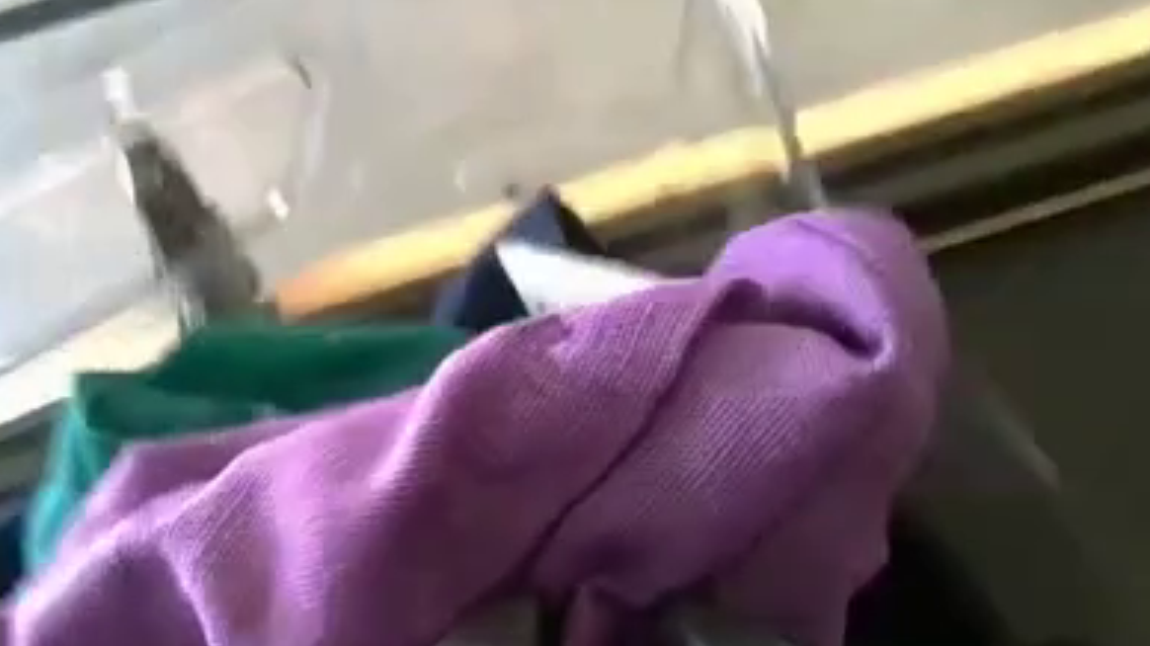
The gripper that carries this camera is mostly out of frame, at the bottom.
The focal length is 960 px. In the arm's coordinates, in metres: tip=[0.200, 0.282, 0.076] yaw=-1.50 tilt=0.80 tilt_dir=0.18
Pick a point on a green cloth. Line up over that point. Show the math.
Green cloth: pixel (247, 371)
Going straight down, the gripper lands at: (609, 633)
Offset right in the picture ≈ -0.058 m
Offset up in the picture ≈ 0.054 m
Picture right, in the arm's axes = (cos(yaw), sin(yaw)) = (cos(-1.50), sin(-1.50)) = (0.071, -0.997)
Picture up, in the arm's axes = (-sin(yaw), cos(yaw)) = (0.997, 0.071)
Move = offset right * picture right + offset up * picture up = -0.058 * (0.071, -0.997) + 0.054 * (0.997, 0.071) = (0.050, 0.062) m
Goal = tip + move = (0.200, 0.282) + (0.050, 0.062) = (0.250, 0.344) m
Length of the move = sqrt(0.050^2 + 0.062^2) = 0.080 m
Already lined up (within 0.02 m)? 0.080 >= 0.02, so no
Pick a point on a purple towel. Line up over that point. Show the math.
Purple towel: pixel (653, 445)
Going straight down, the gripper lands at: (609, 633)
Offset right in the picture ≈ 0.006 m
Offset up in the picture ≈ 0.014 m
Picture right, in the arm's axes = (cos(yaw), sin(yaw)) = (cos(-1.50), sin(-1.50)) = (0.071, -0.997)
Picture up, in the arm's axes = (-sin(yaw), cos(yaw)) = (0.997, 0.071)
Move = offset right * picture right + offset up * picture up = 0.006 * (0.071, -0.997) + 0.014 * (0.997, 0.071) = (0.014, -0.005) m
Goal = tip + move = (0.200, 0.282) + (0.014, -0.005) = (0.214, 0.277) m
Length of the move = sqrt(0.014^2 + (-0.005)^2) = 0.015 m
Already lined up (within 0.02 m)? 0.015 < 0.02, so yes
